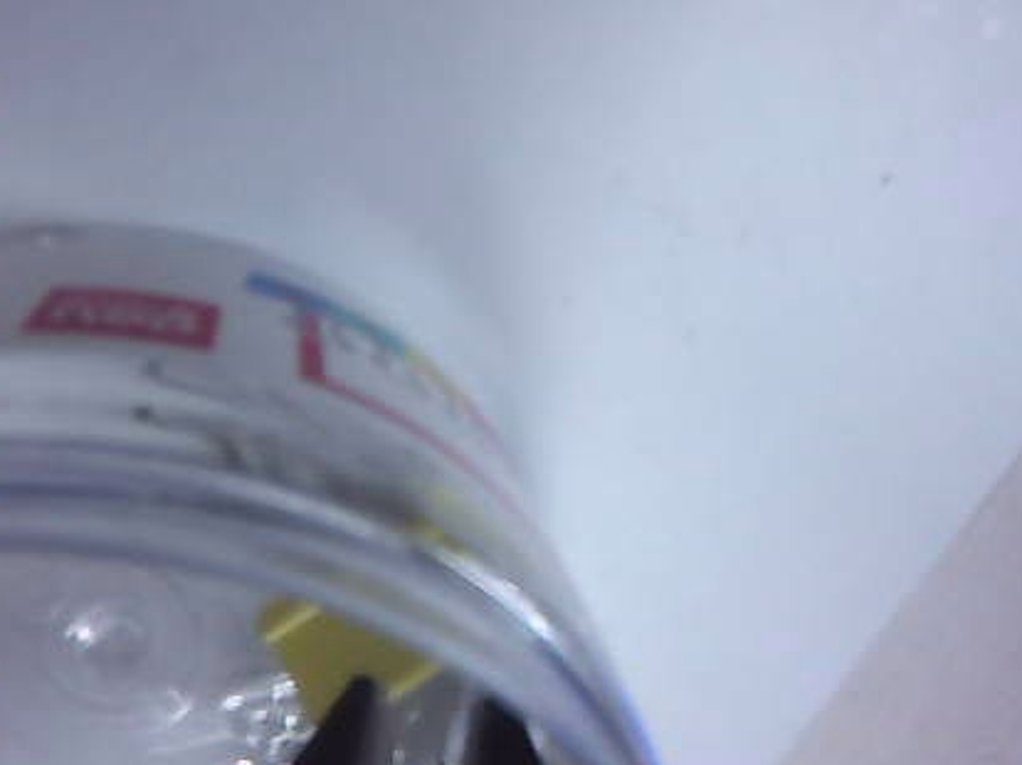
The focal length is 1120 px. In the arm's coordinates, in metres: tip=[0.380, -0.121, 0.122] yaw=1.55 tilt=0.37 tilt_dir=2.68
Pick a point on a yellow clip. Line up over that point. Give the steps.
Yellow clip: at (332, 645)
Spot straight below the gripper: (416, 549)
Offset right in the image ≈ -0.010 m
Offset up in the image ≈ -0.015 m
Image right, in the arm's axes = (cos(yaw), sin(yaw)) = (cos(1.55), sin(1.55)) = (0.021, 1.000)
Image up, in the arm's axes = (-sin(yaw), cos(yaw)) = (-1.000, 0.021)
Move = offset right × image right + offset up × image up = -0.010 × (0.021, 1.000) + (-0.015) × (-1.000, 0.021) = (0.015, -0.010) m
Target = tip + move = (0.380, -0.121) + (0.015, -0.010) = (0.395, -0.131) m
Length of the move = √(0.015² + (-0.010)²) = 0.018 m
Lined up before the move (within 0.02 m)? 0.018 < 0.02, so yes
